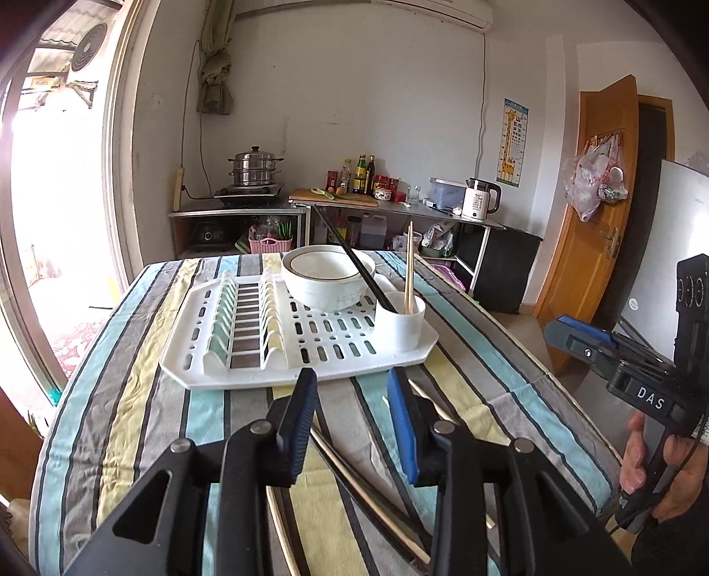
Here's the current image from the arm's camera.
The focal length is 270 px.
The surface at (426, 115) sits 55.4 inches from the camera.
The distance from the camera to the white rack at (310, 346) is 14.5 inches.
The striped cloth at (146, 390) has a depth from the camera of 10.2 inches.
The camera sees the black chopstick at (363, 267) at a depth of 14.6 inches.
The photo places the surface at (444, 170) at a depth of 62.8 inches.
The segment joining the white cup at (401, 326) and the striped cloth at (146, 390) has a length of 13.5 inches.
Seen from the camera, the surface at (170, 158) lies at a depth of 39.4 inches.
